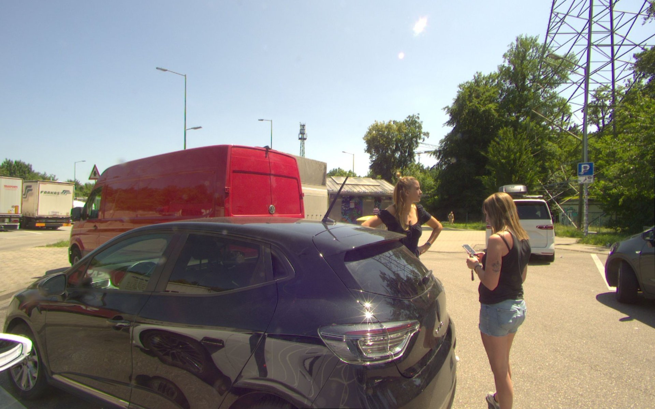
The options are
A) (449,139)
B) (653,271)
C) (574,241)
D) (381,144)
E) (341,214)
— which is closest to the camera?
(653,271)

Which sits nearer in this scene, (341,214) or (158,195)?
(158,195)

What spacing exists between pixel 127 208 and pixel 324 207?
15.8 feet

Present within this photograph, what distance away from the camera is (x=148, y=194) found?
613 centimetres

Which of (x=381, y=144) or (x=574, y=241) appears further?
(x=381, y=144)

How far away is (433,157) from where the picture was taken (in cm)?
5646

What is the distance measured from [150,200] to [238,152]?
2.20m

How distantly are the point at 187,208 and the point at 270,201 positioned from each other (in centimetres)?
131

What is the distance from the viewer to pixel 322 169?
9456 millimetres

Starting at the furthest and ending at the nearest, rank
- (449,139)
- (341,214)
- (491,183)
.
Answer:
1. (449,139)
2. (491,183)
3. (341,214)

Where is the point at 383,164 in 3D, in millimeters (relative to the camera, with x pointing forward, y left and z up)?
(65804, -10861, 8777)

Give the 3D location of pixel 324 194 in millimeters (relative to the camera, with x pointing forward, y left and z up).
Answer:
(9459, 89, 447)

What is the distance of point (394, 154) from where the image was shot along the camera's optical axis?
63.4 meters

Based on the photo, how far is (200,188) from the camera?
5.22m

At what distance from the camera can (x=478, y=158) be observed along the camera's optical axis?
5167 cm

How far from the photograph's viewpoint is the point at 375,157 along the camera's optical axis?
67237 millimetres

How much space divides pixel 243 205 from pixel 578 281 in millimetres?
7191

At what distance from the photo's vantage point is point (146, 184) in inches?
245

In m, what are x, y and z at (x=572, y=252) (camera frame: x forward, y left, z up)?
(12.73, -9.28, -1.52)

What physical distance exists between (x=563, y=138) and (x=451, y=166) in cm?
1783

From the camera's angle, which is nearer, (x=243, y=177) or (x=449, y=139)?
(x=243, y=177)

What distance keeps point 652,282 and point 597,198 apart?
2943 centimetres

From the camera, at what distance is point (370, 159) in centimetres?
6841
